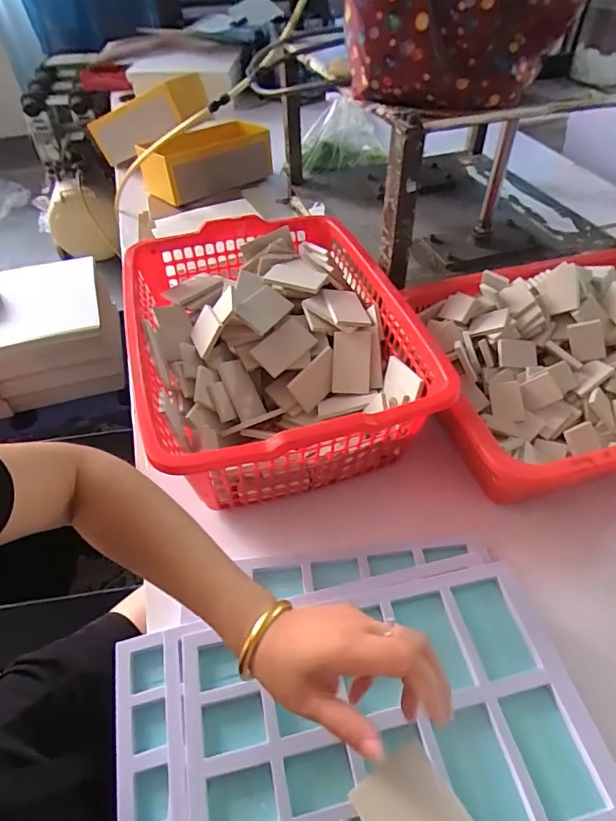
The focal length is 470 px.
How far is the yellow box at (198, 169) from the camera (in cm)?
125.4
